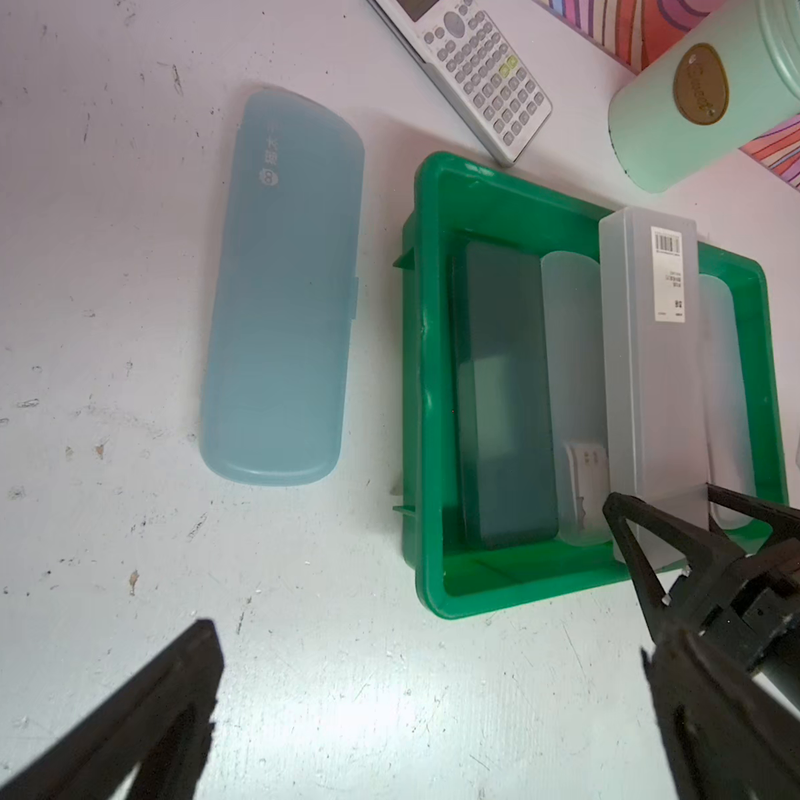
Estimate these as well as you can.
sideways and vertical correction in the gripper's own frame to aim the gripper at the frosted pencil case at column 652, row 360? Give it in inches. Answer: The gripper should go 5.6 inches right and 1.0 inches down.
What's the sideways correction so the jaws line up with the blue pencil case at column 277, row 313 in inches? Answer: Close to 3.5 inches left.
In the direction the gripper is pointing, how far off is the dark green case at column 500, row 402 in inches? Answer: Looks like 8.2 inches.
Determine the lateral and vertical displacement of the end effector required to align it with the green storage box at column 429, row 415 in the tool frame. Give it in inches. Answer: The in-plane displacement from the gripper axis to the green storage box at column 429, row 415 amounts to 0.1 inches left and 1.2 inches down.
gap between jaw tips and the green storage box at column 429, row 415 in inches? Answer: I'd put it at 5.9 inches.
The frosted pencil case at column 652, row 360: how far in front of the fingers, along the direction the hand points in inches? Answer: Something like 8.2 inches.
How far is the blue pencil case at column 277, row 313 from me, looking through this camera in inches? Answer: Close to 9.9 inches.
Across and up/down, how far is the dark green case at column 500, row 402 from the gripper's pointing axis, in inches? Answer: Aligning the claw with the dark green case at column 500, row 402 in the gripper's frame takes 1.8 inches right and 2.2 inches down.
